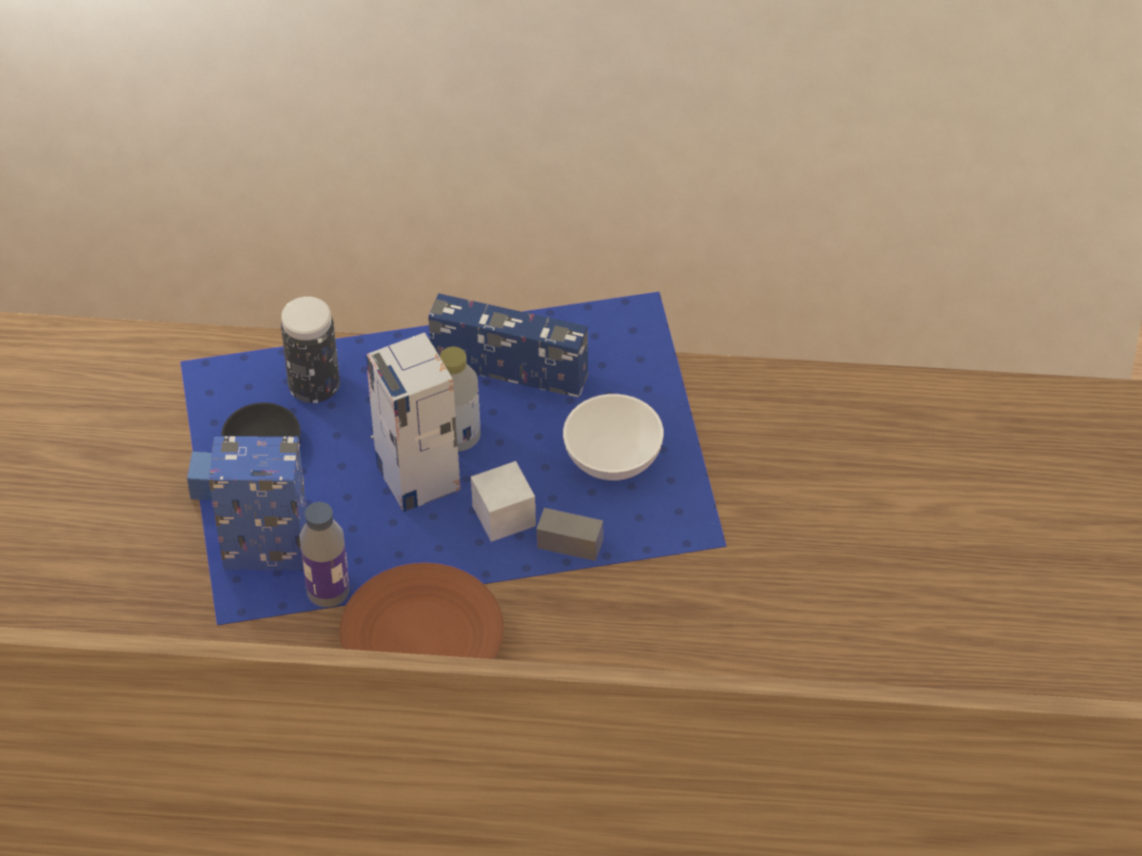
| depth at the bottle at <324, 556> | 3.59 m |
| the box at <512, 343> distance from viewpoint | 3.81 m |
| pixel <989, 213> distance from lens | 4.13 m |
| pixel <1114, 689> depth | 3.58 m |
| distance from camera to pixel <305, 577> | 3.64 m |
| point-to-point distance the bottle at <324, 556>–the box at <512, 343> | 0.38 m |
